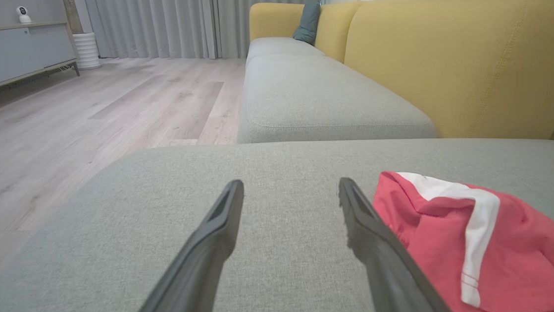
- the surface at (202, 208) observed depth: 30 cm
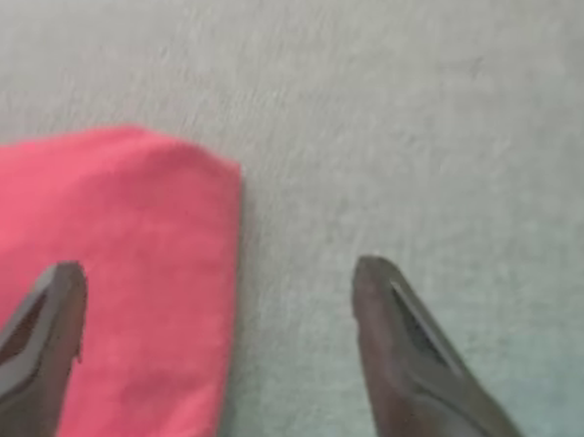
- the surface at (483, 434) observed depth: 8 cm
